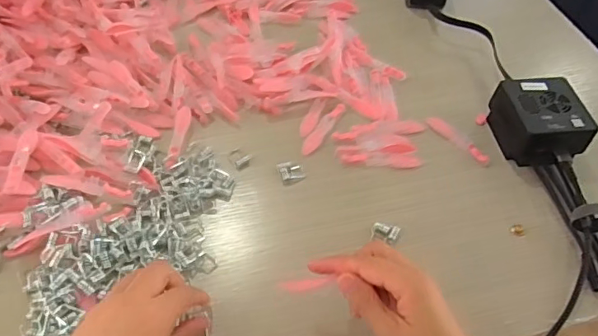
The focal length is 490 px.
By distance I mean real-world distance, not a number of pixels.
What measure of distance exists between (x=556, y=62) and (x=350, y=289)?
489mm

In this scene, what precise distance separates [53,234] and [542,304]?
406 mm

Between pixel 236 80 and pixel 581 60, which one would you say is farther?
pixel 581 60

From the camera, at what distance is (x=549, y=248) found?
0.43 metres

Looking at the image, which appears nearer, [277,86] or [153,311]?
[153,311]

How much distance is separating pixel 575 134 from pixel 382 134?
18.1 centimetres

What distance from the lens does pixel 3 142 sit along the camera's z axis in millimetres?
447

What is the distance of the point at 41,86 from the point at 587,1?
5.230 ft

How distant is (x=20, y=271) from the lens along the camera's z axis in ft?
1.31

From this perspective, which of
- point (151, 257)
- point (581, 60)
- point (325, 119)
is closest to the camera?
point (151, 257)

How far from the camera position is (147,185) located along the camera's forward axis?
0.44 m

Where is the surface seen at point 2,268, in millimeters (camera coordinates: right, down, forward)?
(-242, 81, 397)

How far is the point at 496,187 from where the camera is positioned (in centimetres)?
46.9

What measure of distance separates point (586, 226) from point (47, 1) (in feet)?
1.99

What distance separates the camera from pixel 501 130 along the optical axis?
0.50 meters

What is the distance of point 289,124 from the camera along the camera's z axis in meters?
0.51

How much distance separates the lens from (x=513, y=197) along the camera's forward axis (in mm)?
461

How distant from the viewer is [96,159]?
1.492ft

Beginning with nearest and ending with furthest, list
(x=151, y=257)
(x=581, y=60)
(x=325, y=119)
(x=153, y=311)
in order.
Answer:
1. (x=153, y=311)
2. (x=151, y=257)
3. (x=325, y=119)
4. (x=581, y=60)

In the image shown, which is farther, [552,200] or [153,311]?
[552,200]

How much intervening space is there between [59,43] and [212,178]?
242 millimetres

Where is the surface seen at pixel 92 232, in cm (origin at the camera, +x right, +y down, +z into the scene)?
(-17.0, 5.3, 40.1)

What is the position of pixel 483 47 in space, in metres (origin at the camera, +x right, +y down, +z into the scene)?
(0.216, -0.142, 0.572)
